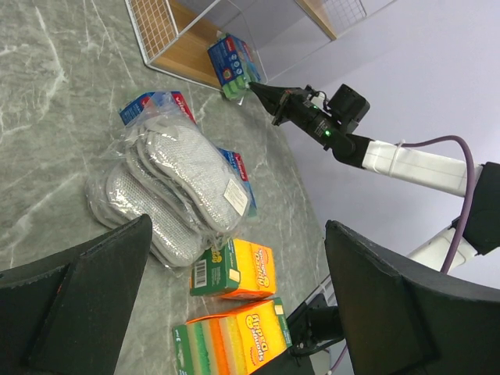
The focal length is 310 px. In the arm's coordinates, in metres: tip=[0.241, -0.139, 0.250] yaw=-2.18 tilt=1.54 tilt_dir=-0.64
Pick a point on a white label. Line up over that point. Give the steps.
White label: at (235, 194)
Where the gripper would land: (31, 308)
Offset right in the picture ~ 0.130 m
Offset up in the picture ~ 0.147 m
Picture right, in the arm's axes = (cos(yaw), sin(yaw)) = (cos(-2.18), sin(-2.18)) = (-0.572, -0.820)
Picture up, in the arm's axes = (-sin(yaw), cos(yaw)) = (0.820, -0.572)
Move = offset right * picture right + offset up * picture up = 0.130 * (-0.572, -0.820) + 0.147 * (0.820, -0.572) = (0.046, -0.191) m
Goal = tip + move = (0.241, -0.139) + (0.046, -0.191) = (0.287, -0.330) m
Length of the move = sqrt(0.046**2 + (-0.191)**2) = 0.196 m
Lined up already (within 0.02 m)? 0.196 >= 0.02, so no
